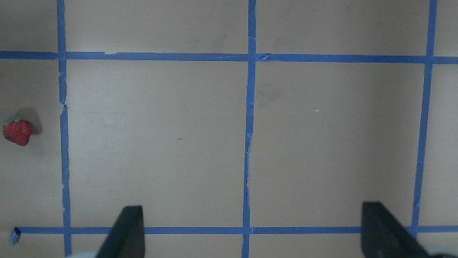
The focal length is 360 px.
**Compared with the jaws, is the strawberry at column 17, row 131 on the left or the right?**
Left.

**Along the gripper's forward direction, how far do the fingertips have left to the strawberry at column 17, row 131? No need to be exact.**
271 mm.

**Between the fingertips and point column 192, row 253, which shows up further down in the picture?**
Point column 192, row 253.

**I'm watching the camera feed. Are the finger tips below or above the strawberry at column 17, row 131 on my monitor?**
Below.

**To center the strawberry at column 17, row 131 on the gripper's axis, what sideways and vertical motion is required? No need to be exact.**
266 mm to the left, then 30 mm down.

